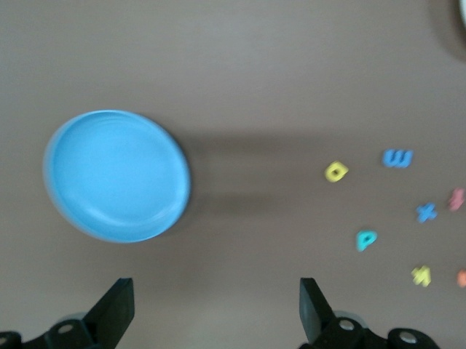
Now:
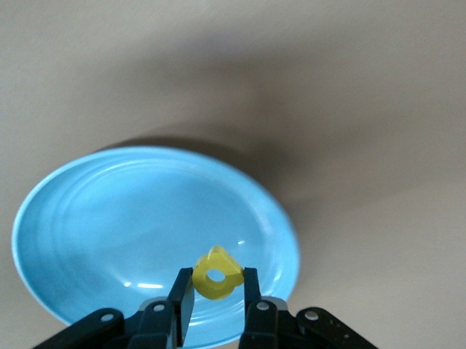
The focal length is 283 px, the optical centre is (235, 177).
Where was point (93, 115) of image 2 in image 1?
[119, 97]
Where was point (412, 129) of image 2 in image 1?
[255, 153]
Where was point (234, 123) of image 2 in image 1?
[178, 123]
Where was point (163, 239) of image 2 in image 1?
[125, 168]
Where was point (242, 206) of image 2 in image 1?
[169, 162]
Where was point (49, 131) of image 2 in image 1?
[96, 96]
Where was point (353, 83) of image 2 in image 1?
[232, 124]
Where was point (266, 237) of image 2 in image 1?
[176, 183]
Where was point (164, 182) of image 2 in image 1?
[138, 138]
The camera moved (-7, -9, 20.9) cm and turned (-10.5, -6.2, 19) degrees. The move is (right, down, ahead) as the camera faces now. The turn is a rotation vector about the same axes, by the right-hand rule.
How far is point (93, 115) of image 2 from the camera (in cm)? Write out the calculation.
Same point in image 1: (119, 97)
Lens distortion: small
Without the rotation = (119, 97) rotated by (10.5, 6.2, -19) degrees = (119, 82)
Disparity in y = 82 - 115 = -33 px
Pixels from centre = 82 - 177 = -95 px
Depth = (focal length × move down - pixels from centre × move ahead) / disparity = (283 × (-9) - (-95) × 20.9) / (-33) = (-2547 - (-1985.5)) / (-33) = -561.5 / (-33) = 17.0 cm
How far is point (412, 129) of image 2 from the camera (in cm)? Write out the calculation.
Same point in image 1: (255, 153)
Lens distortion: small
Without the rotation = (255, 153) rotated by (10.5, 6.2, -19) degrees = (269, 89)
Disparity in x = 269 - 412 = -143 px
Pixels from centre = 269 - 235 = 34 px
Depth = (focal length × move right - pixels from centre × move ahead) / disparity = (283 × (-7) - 34 × 20.9) / (-143) = (-1981 - 710.6) / (-143) = -2691.6 / (-143) = 18.8 cm
